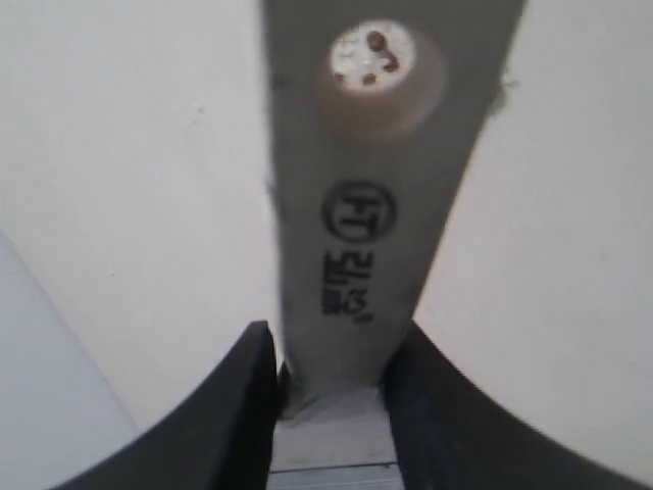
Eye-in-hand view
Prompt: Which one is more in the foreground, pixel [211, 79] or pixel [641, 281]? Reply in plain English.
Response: Pixel [641, 281] is closest.

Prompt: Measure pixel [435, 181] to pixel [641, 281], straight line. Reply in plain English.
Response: roughly 17.4 cm

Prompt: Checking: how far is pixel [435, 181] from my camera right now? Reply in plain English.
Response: It's roughly 6.1 cm from the lens.

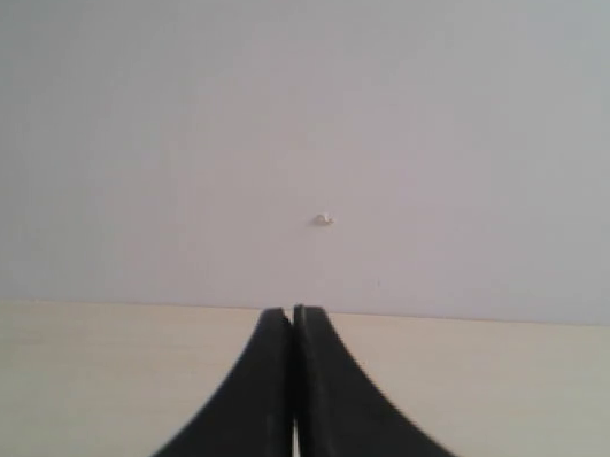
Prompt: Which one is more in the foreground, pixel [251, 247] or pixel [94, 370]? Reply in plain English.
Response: Pixel [94, 370] is closest.

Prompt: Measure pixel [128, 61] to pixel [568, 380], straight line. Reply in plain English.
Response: roughly 59.0 cm

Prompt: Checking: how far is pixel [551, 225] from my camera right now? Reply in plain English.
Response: It's roughly 72.4 cm from the lens.

